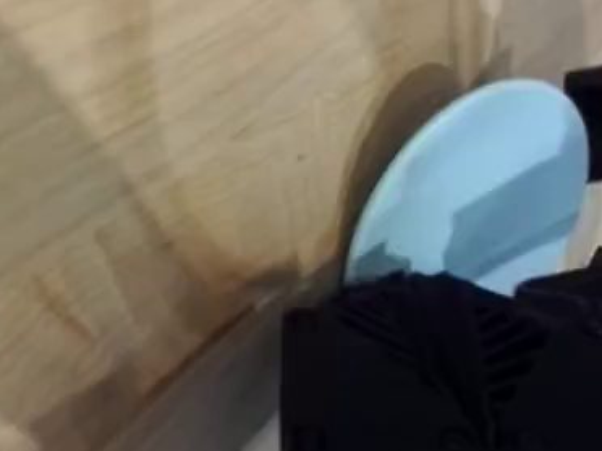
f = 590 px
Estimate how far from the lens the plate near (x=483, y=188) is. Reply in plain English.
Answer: The plate near (x=483, y=188) appears at a camera distance of 21.0cm.
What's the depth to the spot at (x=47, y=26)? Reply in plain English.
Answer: The distance between the camera and the spot at (x=47, y=26) comes out to 9.5cm.
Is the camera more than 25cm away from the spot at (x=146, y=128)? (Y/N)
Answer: N.
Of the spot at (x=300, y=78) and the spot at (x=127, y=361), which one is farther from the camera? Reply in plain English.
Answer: Comparing the spot at (x=300, y=78) and the spot at (x=127, y=361), the more distant object is the spot at (x=300, y=78).
